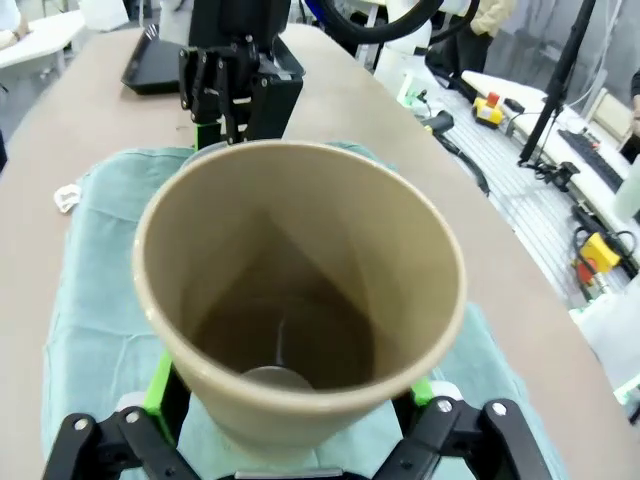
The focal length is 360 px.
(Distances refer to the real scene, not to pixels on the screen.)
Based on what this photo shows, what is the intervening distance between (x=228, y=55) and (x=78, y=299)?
0.202m

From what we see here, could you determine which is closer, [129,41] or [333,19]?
[333,19]

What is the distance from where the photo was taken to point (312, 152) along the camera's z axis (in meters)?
0.115

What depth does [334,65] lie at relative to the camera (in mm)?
655

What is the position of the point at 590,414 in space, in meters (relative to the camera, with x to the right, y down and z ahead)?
(0.256, 0.154, 0.238)

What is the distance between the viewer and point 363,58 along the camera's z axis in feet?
7.592

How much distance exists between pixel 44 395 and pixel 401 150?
473 millimetres

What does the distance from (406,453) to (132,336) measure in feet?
0.696

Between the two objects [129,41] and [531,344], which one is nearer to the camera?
[531,344]

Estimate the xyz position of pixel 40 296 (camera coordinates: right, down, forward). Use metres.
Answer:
(-0.221, 0.039, 0.234)

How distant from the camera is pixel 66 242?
0.273m

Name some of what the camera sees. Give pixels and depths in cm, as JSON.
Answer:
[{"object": "tan cup", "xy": [301, 301], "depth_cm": 15.9}]

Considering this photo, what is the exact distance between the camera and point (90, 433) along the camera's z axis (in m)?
0.077

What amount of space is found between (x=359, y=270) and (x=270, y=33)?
17.4cm

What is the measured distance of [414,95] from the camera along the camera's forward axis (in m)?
0.869

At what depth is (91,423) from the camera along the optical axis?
0.081 meters

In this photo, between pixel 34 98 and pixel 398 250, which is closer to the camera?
pixel 398 250

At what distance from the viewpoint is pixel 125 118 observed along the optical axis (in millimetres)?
418
